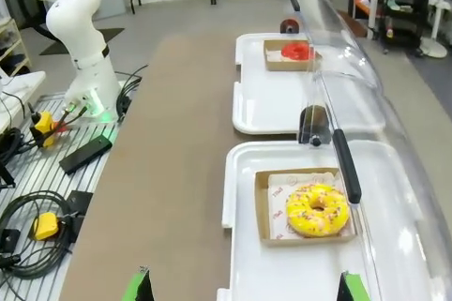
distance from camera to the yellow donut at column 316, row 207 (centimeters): 49.9
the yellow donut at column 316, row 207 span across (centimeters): 9.1
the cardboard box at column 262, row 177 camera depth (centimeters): 53.7
